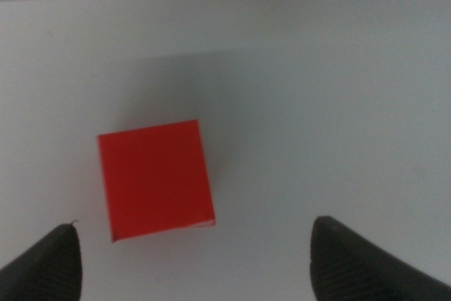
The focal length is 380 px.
Input: Is the closest approach of the TCP's axis to the cube within 2 inches? Return JSON.
Output: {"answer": true}
Input: How far past the fingertips, in the pointing direction, is the cube, in inches? Return JSON.
Output: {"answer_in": 2.4}
